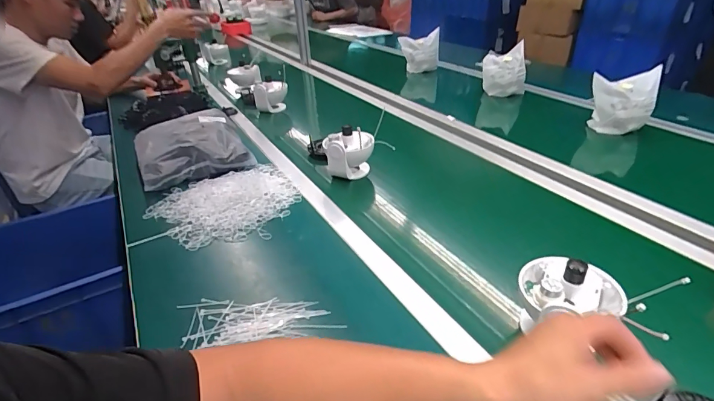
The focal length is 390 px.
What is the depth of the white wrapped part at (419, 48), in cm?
174.3
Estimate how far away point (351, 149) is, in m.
0.886
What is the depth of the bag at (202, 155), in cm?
102.9
